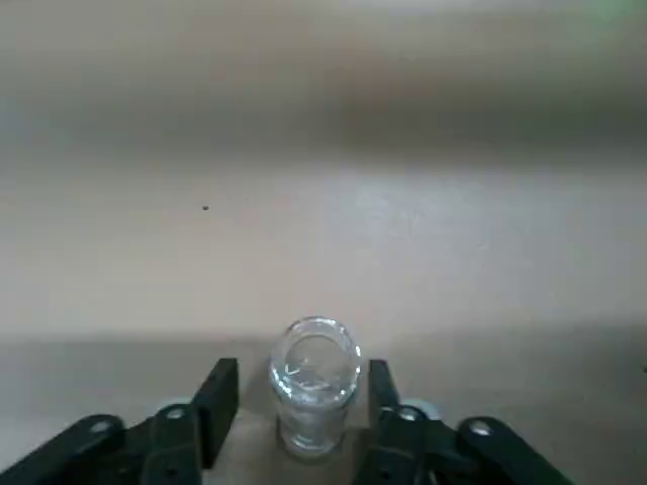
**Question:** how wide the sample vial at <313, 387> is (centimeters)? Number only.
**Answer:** 2.7

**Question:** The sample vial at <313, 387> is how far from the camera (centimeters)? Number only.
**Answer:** 12.2

